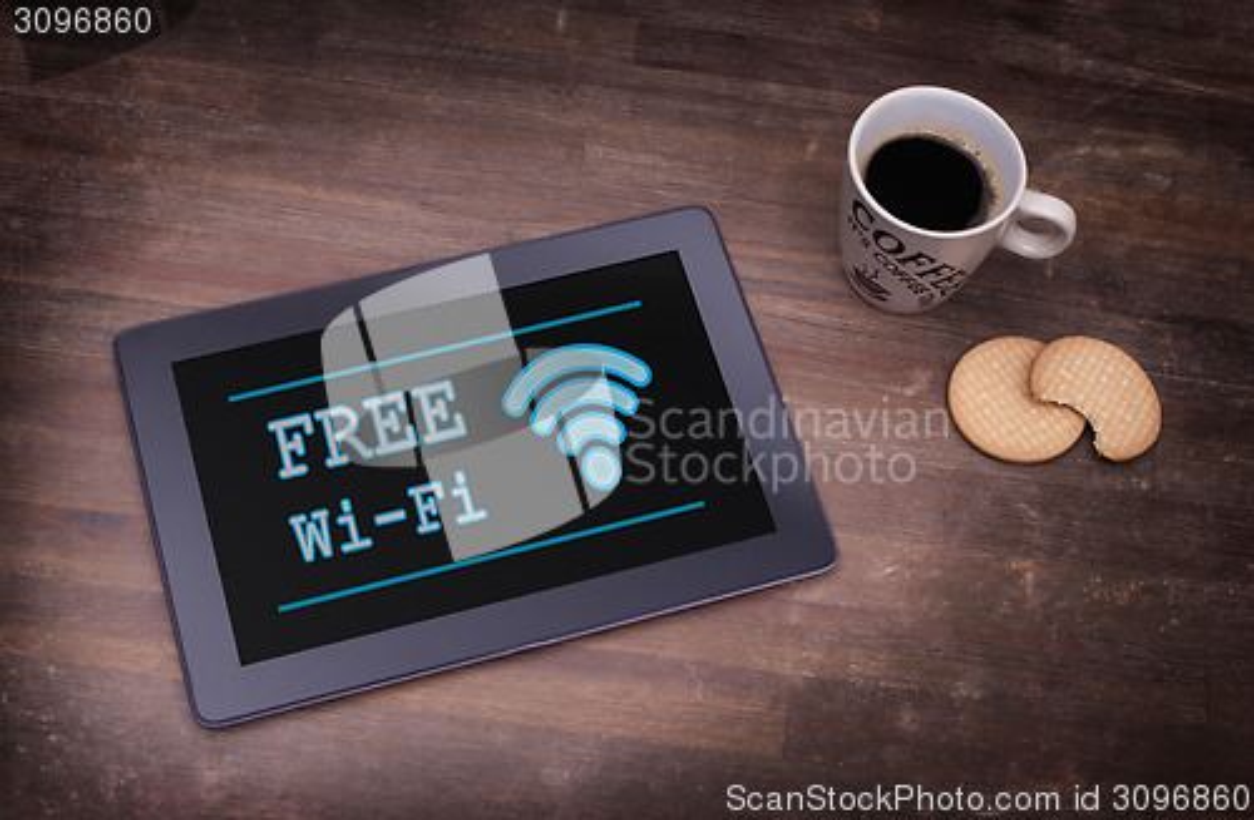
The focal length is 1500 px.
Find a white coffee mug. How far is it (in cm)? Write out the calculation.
Location: (926, 252)
Edge pixels: (848, 277), (1016, 141)
Size in the image = sqrt((1016 - 848)**2 + (277 - 141)**2) = 216 px
Physical size ~ 8.0 cm
Depth = focal length * physical size / size in the image = 1500 * 8.0 / 216 = 55.6 cm
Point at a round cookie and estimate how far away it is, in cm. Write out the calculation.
Location: (1009, 404)
Edge pixels: (966, 352), (1052, 457)
Size in the image = sqrt((1052 - 966)**2 + (457 - 352)**2) = 136 px
Physical size ~ 5.3 cm
Depth = focal length * physical size / size in the image = 1500 * 5.3 / 136 = 58.5 cm
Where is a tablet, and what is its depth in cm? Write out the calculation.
Location: (462, 460)
Edge pixels: (156, 525), (778, 394)
Size in the image = sqrt((778 - 156)**2 + (525 - 394)**2) = 636 px
Physical size ~ 24.7 cm
Depth = focal length * physical size / size in the image = 1500 * 24.7 / 636 = 58.3 cm
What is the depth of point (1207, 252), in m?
0.617
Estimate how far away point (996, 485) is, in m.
0.590
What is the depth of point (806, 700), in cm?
57.4
